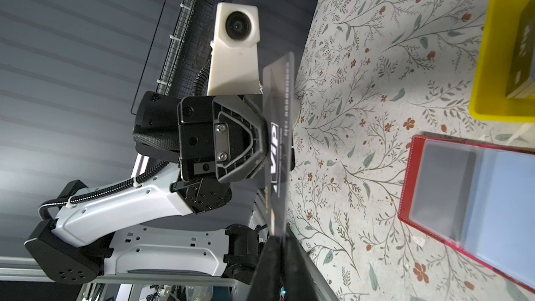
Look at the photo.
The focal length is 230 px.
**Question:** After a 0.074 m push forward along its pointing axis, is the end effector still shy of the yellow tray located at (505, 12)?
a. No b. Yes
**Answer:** b

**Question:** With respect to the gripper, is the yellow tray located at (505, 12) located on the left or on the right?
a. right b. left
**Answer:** a

